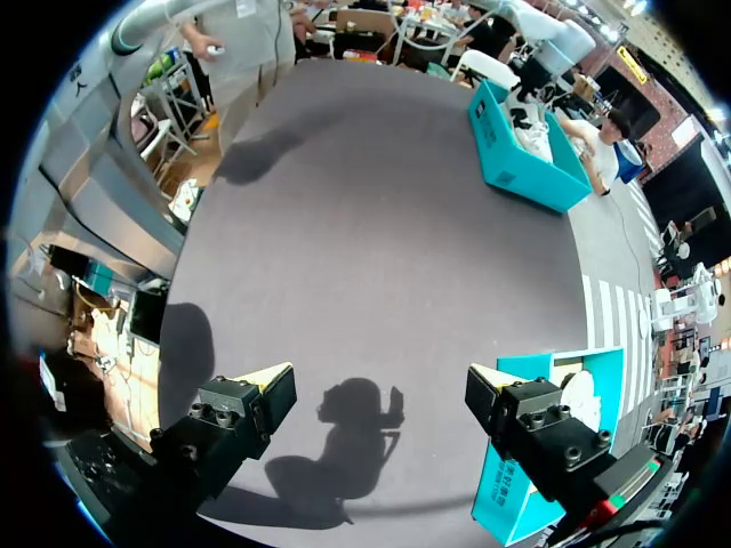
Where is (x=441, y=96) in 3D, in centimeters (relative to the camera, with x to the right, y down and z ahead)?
(20.6, -63.8, 63.3)

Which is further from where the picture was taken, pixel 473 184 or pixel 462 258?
pixel 473 184

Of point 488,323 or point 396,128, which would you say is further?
point 396,128

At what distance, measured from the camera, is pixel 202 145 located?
4.191ft

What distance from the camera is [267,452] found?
0.290 meters

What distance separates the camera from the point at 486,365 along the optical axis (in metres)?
0.394

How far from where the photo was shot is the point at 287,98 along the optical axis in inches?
20.47

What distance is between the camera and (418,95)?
2.001 feet

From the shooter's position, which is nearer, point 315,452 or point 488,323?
point 315,452

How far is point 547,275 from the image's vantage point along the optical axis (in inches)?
18.91

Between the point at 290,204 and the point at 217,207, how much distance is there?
0.166 meters

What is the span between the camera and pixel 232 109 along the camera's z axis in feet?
2.255

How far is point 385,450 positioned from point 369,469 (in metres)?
0.047

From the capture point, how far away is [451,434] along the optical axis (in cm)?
34.9

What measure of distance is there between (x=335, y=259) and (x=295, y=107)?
484 mm

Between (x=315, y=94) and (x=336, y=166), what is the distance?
1.118ft

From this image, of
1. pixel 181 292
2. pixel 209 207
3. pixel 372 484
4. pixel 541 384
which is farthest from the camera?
pixel 209 207

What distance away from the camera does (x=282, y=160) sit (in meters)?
0.449

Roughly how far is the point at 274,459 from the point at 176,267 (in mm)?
398

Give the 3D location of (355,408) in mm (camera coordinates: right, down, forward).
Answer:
(-41, 201, 341)

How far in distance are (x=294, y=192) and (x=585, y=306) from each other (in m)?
0.773

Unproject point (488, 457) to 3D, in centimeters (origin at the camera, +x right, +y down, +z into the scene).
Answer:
(20.3, 33.7, 33.4)

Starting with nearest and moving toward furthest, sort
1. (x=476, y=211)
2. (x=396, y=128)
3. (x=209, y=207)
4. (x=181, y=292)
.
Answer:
1. (x=181, y=292)
2. (x=209, y=207)
3. (x=476, y=211)
4. (x=396, y=128)
